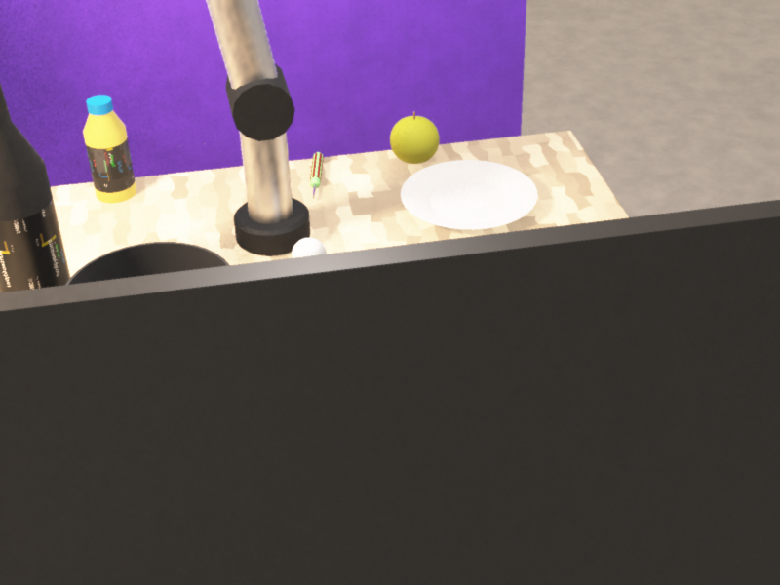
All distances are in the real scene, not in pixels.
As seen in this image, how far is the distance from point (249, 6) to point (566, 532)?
2.076 ft

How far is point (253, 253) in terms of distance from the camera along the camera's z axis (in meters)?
1.344

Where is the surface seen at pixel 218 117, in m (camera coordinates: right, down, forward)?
(-0.265, -0.271, 1.779)

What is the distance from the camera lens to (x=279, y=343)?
0.744m

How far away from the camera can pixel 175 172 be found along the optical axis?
5.966ft

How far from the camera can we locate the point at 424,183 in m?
1.453

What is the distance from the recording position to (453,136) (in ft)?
6.141

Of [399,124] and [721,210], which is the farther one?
[399,124]

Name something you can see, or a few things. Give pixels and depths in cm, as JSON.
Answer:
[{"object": "screwdriver", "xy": [316, 172], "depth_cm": 148.0}]

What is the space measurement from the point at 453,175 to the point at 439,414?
0.711 metres

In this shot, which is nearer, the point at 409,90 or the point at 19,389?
the point at 19,389

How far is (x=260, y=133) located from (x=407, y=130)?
27.9cm

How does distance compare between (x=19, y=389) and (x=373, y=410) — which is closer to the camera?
(x=19, y=389)

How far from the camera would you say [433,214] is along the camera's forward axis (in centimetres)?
139.5

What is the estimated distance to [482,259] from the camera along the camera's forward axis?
2.410ft

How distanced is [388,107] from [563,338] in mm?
1093

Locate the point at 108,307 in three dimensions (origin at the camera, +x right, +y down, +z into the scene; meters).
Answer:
(-0.172, 0.009, 0.705)

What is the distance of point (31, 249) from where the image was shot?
1161mm
